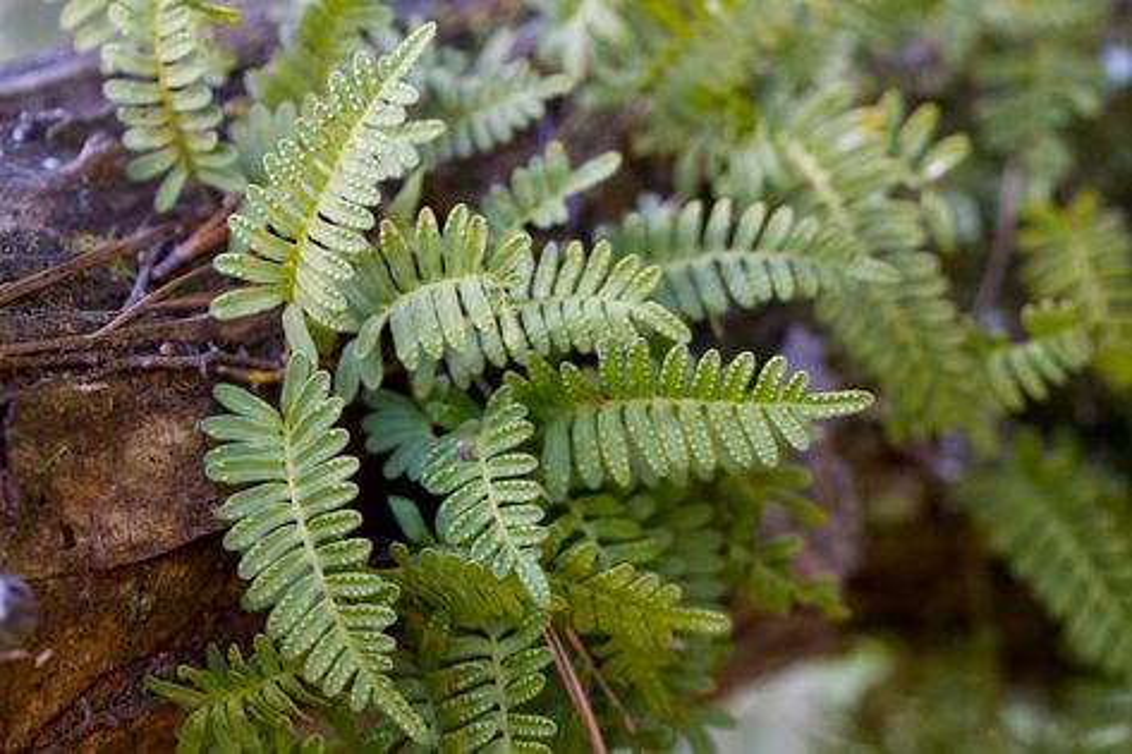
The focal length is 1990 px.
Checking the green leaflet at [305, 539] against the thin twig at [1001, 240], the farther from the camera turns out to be the thin twig.
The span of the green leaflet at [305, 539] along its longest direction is 84 mm.
